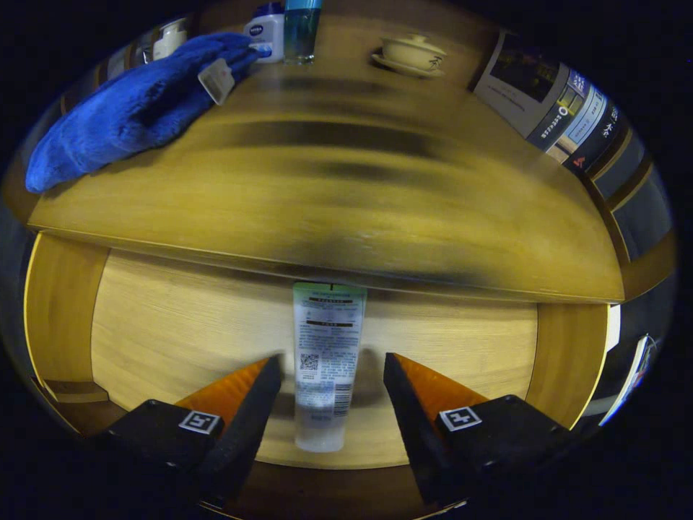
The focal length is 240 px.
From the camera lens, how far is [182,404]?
6.7 cm

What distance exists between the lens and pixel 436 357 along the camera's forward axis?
0.571 ft

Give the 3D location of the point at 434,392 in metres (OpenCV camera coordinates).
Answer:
(0.044, 0.074, 0.093)

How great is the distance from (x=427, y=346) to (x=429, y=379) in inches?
2.86

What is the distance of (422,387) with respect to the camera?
0.099 metres

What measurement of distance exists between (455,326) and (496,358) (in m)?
0.071

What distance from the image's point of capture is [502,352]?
0.609 ft

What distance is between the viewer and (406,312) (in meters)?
0.181

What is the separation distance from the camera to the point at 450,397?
8.6cm

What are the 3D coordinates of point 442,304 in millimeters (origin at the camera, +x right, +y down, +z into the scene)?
(82, 43, 188)

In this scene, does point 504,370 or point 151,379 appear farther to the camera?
point 504,370

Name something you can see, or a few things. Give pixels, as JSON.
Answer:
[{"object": "table", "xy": [326, 195]}, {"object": "drawer", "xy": [167, 325]}, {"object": "white squeeze tube", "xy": [326, 361]}]

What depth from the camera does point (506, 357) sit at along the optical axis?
18.5 centimetres

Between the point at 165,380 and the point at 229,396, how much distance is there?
0.115 m

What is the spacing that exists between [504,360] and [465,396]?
0.152 m

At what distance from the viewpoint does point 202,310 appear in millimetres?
158
